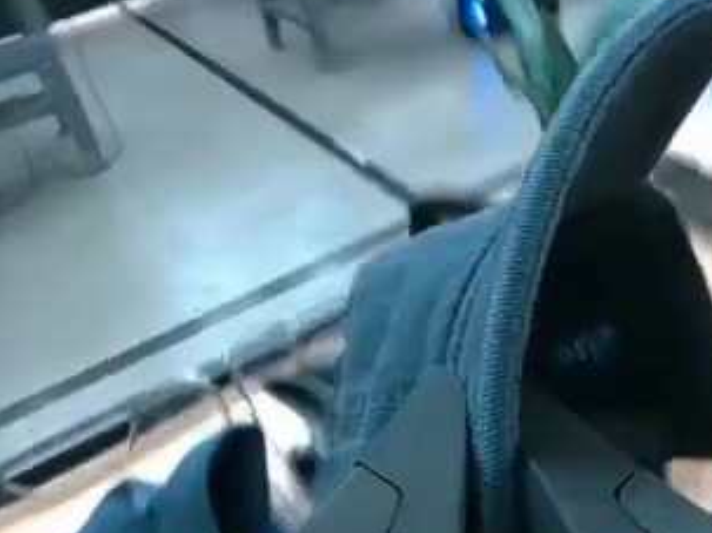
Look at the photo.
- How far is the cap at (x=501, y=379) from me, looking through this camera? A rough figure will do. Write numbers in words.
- Eight centimetres
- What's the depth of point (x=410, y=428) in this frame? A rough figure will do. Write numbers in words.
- Eight centimetres
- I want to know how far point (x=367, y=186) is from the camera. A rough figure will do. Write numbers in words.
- Two hundred eighty-two centimetres
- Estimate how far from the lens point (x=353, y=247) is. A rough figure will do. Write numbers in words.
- Two hundred forty-eight centimetres
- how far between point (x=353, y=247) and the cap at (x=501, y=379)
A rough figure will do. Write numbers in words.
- Two hundred forty centimetres
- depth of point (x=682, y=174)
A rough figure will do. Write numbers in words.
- Seventy-four centimetres
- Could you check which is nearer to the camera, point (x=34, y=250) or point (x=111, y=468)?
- Point (x=111, y=468)
